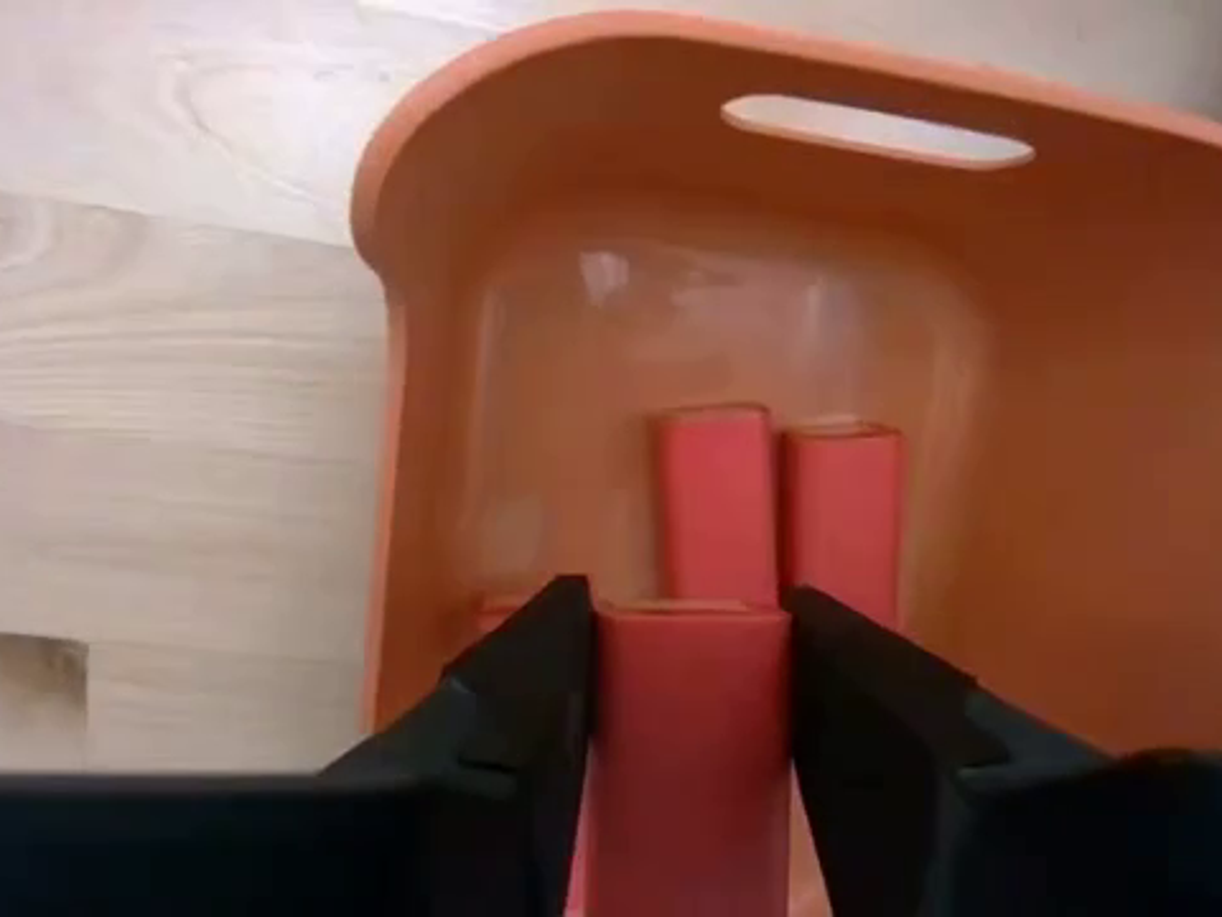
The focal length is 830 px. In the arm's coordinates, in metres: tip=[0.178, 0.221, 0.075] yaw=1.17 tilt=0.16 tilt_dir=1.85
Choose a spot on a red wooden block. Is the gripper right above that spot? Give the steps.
Red wooden block: at (691, 729)
Going straight down, the gripper lands at: (682, 605)
Gap right in the image ≈ -0.003 m
Gap up in the image ≈ -0.006 m
Image right, in the arm's axes = (cos(yaw), sin(yaw)) = (cos(1.17), sin(1.17)) = (0.390, 0.921)
Image up, in the arm's axes = (-sin(yaw), cos(yaw)) = (-0.921, 0.390)
Move = gap right × image right + gap up × image up = -0.003 × (0.390, 0.921) + (-0.006) × (-0.921, 0.390) = (0.004, -0.005) m
New position = tip + move = (0.178, 0.221) + (0.004, -0.005) = (0.182, 0.216) m
Length of the move = √(0.004² + (-0.005)²) = 0.006 m
Lined up (within 0.02 m)? 0.006 < 0.02, so yes
